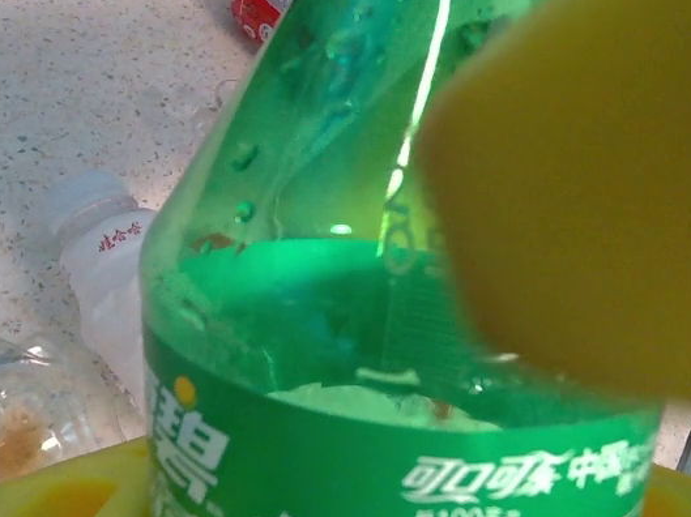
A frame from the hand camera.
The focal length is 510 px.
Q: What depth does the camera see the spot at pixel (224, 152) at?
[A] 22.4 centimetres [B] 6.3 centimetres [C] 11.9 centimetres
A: [B] 6.3 centimetres
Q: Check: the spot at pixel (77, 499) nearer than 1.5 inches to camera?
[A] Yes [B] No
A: [B] No
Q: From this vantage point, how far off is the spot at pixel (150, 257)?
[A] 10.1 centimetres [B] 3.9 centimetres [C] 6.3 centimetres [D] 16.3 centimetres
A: [C] 6.3 centimetres
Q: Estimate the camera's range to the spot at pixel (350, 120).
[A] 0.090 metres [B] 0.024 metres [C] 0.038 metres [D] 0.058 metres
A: [D] 0.058 metres
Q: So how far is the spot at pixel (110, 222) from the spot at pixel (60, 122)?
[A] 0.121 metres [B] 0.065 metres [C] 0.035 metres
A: [A] 0.121 metres
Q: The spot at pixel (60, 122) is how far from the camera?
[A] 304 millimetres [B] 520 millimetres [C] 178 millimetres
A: [A] 304 millimetres
